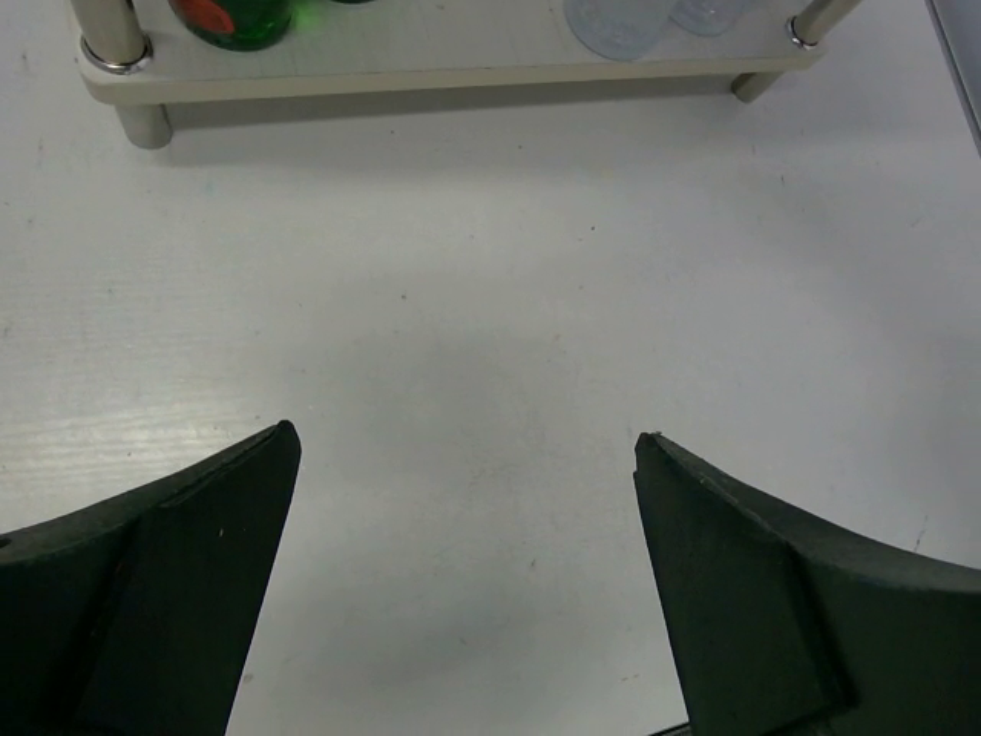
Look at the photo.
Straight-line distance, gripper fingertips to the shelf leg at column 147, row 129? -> About 30.0 centimetres.
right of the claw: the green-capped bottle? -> No.
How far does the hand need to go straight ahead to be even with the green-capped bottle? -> About 22.8 centimetres.
